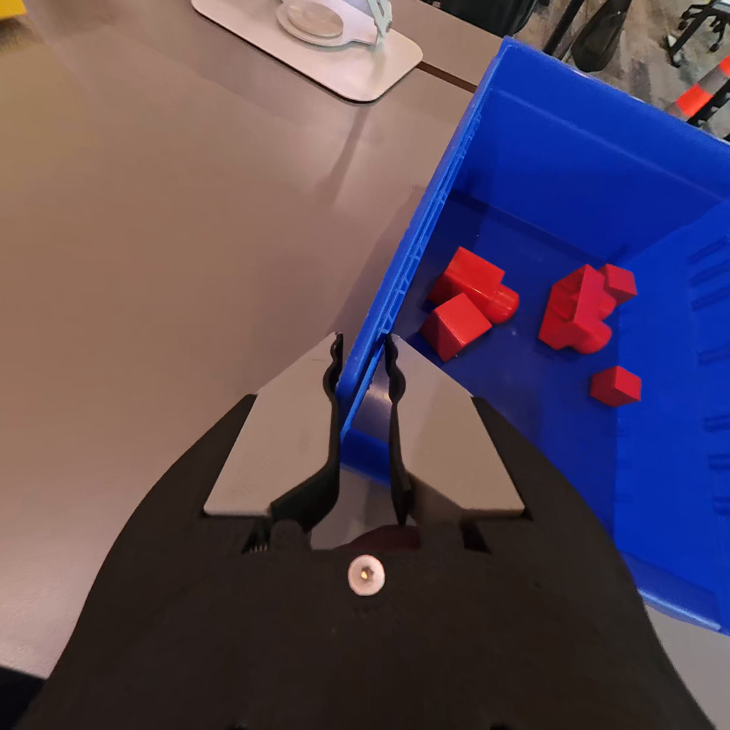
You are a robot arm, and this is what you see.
What is the distance between the camera and the spot at pixel x=699, y=159 in centimetres? Leave out the unit. Answer: 22.0
How far away from the viewer does the spot at pixel x=24, y=28 sit in centimetres? Leave out the unit. Answer: 26.5
Taking depth into account, what's the distance between the spot at pixel x=429, y=105 and the spot at pixel x=699, y=159 in centimetres? Leave out the unit. Answer: 25.4
How far away from the viewer does the spot at pixel x=429, y=105 sit in centimetres? Leave out the unit. Answer: 34.5
The spot at pixel x=674, y=420 vs the spot at pixel x=581, y=257: is the first one nearer the camera? Answer: Yes.
Say the depth of the spot at pixel x=561, y=161. Give it in centimetres. Leave out the unit. Answer: 24.8
i need the depth for the spot at pixel x=381, y=179
Give it in centimetres. Leave out the unit. Answer: 28.3
